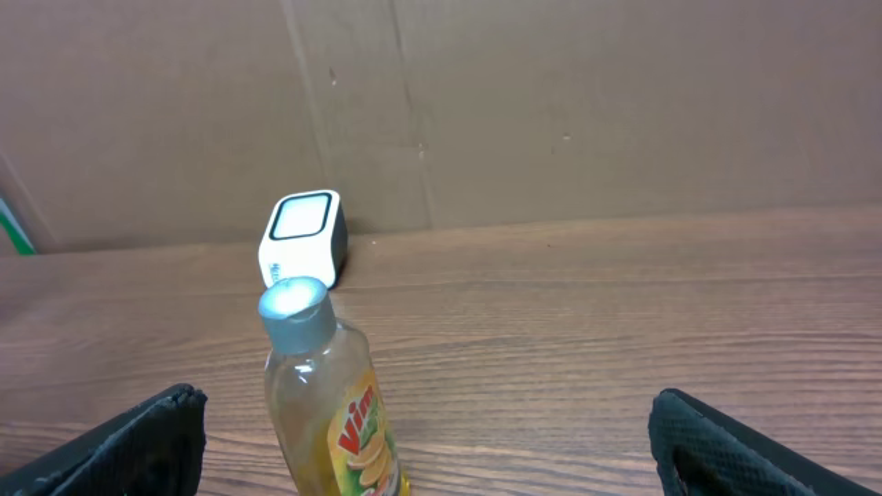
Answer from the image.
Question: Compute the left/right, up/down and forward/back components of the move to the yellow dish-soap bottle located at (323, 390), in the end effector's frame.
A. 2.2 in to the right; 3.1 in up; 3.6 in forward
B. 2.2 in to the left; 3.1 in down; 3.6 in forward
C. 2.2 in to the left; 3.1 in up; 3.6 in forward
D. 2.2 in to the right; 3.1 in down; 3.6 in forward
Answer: B.

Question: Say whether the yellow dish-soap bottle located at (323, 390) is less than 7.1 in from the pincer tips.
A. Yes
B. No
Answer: A.

